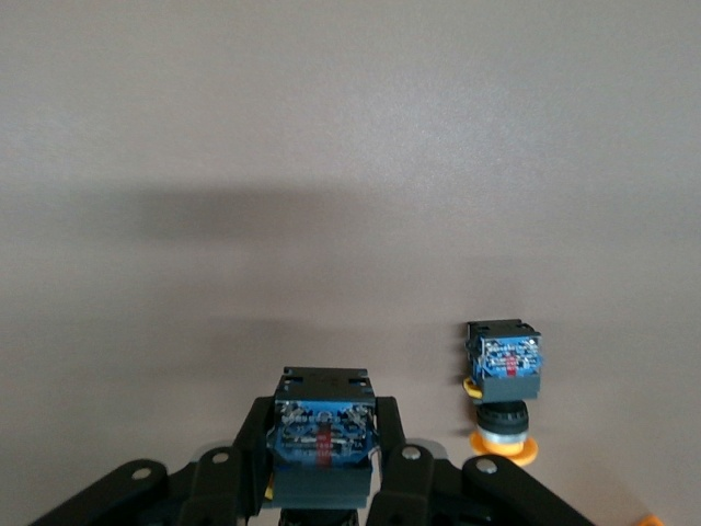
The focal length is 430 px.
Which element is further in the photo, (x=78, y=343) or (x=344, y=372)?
(x=78, y=343)

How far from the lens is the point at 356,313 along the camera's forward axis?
0.817 feet

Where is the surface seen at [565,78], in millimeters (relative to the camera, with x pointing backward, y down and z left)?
(-223, -99, -113)

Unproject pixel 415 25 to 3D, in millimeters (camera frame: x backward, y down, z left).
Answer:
(-216, -123, -32)

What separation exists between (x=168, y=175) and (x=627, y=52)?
0.25 m

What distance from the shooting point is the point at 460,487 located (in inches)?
4.26

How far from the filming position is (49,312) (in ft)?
0.80

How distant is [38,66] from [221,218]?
119mm

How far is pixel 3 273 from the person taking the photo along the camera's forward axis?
0.782 ft

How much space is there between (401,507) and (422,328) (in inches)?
6.60

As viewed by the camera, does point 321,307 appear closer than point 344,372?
No

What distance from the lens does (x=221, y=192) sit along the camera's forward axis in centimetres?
23.2

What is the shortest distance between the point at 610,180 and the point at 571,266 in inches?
2.07

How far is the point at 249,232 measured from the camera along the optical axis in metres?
0.24

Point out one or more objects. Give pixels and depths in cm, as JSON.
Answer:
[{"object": "yellow-orange capped button", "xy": [502, 385], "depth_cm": 23.0}]

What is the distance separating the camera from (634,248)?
0.24 meters

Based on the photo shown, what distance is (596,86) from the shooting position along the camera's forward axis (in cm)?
22.5

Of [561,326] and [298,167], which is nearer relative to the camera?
[298,167]
